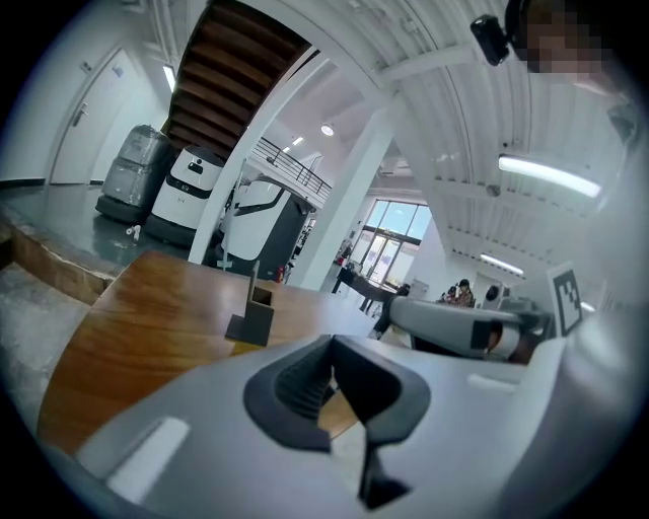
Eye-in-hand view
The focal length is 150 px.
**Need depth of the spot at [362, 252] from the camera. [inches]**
The camera is 303.1 in from the spot at [362, 252].

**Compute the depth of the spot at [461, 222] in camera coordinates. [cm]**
Its depth is about 279.5 cm.

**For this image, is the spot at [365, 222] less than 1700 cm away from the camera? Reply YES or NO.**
YES

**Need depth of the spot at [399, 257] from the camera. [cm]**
Close to 631.9 cm.

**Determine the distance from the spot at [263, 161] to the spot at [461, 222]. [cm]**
About 667.7 cm apart.

